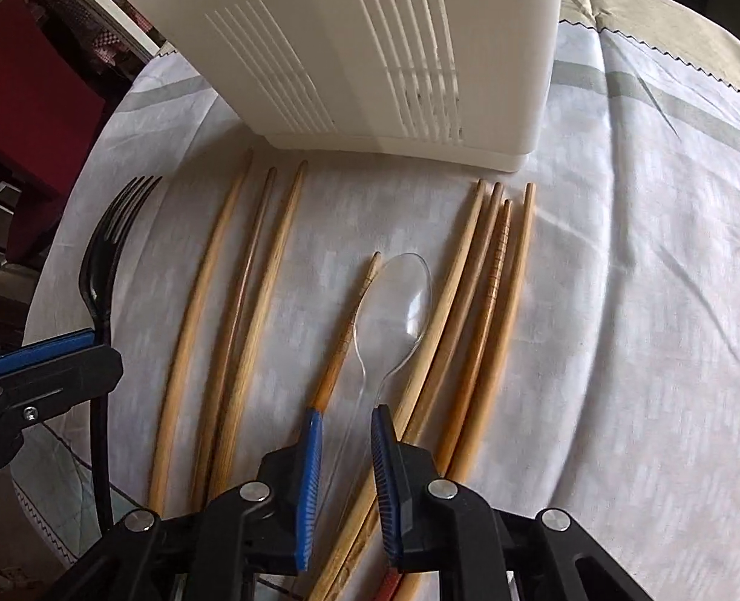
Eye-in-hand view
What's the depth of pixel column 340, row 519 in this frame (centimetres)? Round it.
13cm
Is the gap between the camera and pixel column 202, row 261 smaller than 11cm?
No
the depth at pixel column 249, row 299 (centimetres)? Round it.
17cm
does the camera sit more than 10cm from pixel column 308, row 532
No
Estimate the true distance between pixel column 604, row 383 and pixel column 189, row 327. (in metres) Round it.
0.19m
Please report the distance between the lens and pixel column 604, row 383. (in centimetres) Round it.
12cm
